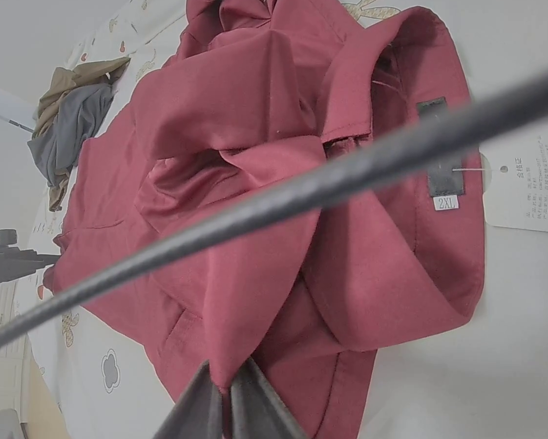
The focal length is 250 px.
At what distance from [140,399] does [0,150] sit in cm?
378.9

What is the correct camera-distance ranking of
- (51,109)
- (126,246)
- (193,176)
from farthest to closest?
(51,109)
(126,246)
(193,176)

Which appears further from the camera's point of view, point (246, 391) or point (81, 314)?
point (81, 314)

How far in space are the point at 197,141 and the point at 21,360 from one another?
3097 millimetres

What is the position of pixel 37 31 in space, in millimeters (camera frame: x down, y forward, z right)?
(-1100, 832, -1266)

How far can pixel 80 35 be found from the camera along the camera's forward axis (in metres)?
0.92

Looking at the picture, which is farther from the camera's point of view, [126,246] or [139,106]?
[126,246]

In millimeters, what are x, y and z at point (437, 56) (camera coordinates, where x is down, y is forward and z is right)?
(-88, 116, 93)

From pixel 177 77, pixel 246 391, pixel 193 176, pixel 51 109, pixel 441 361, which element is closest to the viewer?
pixel 246 391

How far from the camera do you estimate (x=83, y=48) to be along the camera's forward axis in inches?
34.36

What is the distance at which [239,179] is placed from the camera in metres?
0.17

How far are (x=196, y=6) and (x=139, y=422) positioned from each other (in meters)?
0.47

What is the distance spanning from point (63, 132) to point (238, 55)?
2.093ft

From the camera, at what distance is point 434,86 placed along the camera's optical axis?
11.6 centimetres

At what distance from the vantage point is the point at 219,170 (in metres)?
0.17

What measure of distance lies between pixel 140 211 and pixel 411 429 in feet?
0.77

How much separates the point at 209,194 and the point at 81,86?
670 mm

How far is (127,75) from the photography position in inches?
21.26

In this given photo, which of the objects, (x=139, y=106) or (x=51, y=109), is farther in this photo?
(x=51, y=109)

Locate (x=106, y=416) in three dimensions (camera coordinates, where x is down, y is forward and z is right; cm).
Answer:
(21.7, 19.0, -17.4)

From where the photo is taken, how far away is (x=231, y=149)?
0.14 metres

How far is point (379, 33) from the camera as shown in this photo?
112 mm

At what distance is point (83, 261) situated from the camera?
0.28m
